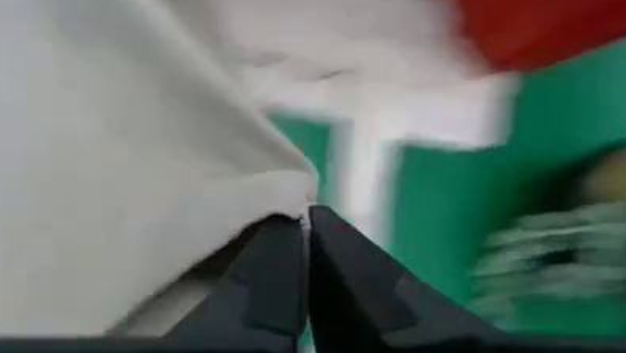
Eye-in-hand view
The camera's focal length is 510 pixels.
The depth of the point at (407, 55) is 33.9 centimeters.
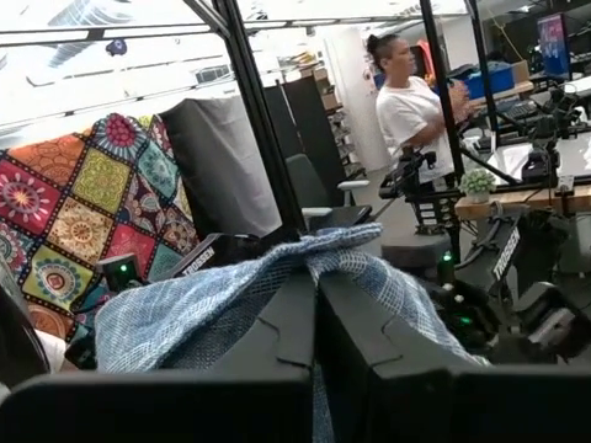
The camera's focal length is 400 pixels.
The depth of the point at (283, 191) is 77.3 centimeters.
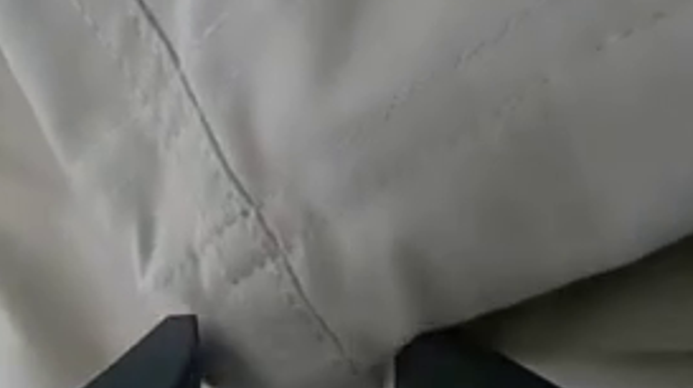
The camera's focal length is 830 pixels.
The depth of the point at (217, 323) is 11.0 centimeters.
